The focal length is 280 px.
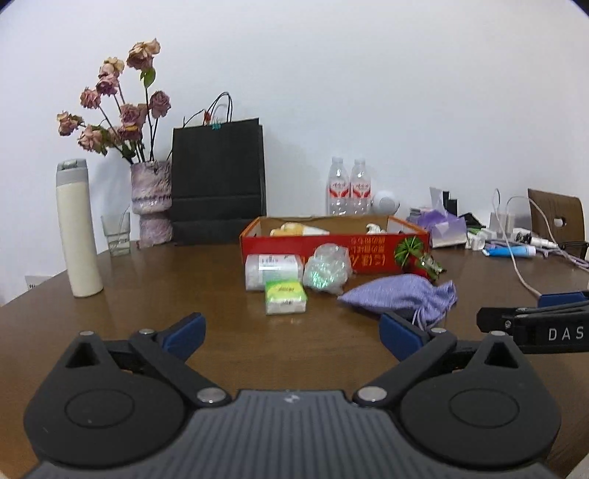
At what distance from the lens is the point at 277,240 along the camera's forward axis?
443 mm

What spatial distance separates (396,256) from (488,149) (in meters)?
0.72

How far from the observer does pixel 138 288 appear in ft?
1.36

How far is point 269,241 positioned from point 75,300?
353mm

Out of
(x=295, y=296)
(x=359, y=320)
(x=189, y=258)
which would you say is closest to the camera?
(x=359, y=320)

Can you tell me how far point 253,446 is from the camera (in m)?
0.04

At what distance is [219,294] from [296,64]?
28.41 inches

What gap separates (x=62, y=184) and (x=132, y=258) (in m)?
0.31

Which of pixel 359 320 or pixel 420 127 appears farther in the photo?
pixel 420 127

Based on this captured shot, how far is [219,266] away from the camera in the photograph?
1.741 feet

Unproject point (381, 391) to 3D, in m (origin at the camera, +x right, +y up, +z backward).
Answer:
(0.022, -0.037, -0.061)

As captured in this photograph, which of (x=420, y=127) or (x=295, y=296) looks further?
(x=420, y=127)

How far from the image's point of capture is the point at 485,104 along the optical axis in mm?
730

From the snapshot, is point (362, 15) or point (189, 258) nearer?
point (189, 258)

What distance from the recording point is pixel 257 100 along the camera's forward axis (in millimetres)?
745

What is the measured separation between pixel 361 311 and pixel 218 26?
94.5cm

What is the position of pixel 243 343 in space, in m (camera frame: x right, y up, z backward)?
(-0.053, -0.101, -0.273)

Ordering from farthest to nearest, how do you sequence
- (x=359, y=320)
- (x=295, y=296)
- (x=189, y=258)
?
(x=189, y=258) → (x=295, y=296) → (x=359, y=320)

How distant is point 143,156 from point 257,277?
0.56 meters

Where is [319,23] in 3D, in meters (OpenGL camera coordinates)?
(0.085, 0.733, -0.675)

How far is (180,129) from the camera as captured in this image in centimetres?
66.7

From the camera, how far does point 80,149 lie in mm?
756

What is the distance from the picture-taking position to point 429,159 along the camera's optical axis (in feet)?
2.59
